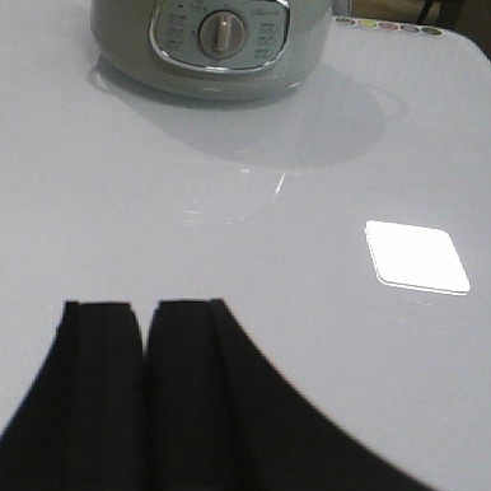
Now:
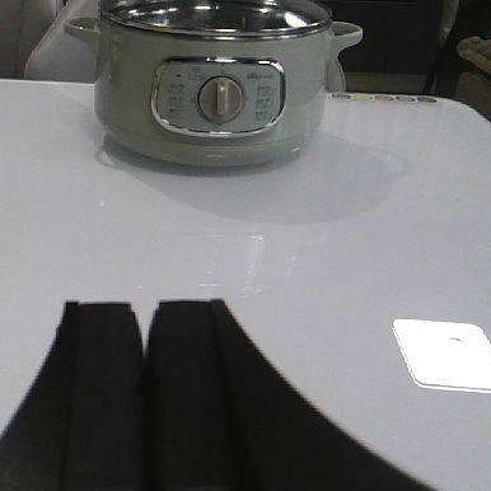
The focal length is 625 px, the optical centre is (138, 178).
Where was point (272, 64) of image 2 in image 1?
[278, 0]
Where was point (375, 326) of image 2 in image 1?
[349, 283]
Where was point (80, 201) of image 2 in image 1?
[72, 129]
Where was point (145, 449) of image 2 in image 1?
on the gripper
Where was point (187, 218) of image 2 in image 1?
[177, 155]
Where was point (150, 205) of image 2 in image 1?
[142, 138]
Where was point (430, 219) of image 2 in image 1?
[416, 170]
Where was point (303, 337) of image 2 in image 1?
[279, 292]
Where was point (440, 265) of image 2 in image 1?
[419, 221]
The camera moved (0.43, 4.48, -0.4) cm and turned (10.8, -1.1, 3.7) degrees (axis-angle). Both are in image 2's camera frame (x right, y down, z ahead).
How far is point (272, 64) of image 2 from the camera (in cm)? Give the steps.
Match in image 1: (278, 0)
Lens distortion: small
Without the rotation = (278, 0) rotated by (-10.8, 1.1, -3.7) degrees = (278, 113)
Parallax in y = 113 - 64 = 49 px
Pixels from centre = 113 - 178 = -65 px
Depth = (focal length × move down - pixels from centre × move ahead) / parallax = (625 × 4.48 - (-65) × (-0.4)) / 49 = (2800 - 26) / 49 = 2774 / 49 = 56.6 cm
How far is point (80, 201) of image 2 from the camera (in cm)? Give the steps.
Match in image 1: (72, 129)
Lens distortion: small
Without the rotation = (72, 129) rotated by (-10.8, 1.1, -3.7) degrees = (85, 251)
Parallax in y = 251 - 201 = 50 px
Pixels from centre = 251 - 178 = 73 px
Depth = (focal length × move down - pixels from centre × move ahead) / parallax = (625 × 4.48 - 73 × (-0.4)) / 50 = (2800 - (-29.2)) / 50 = 2829.2 / 50 = 56.6 cm
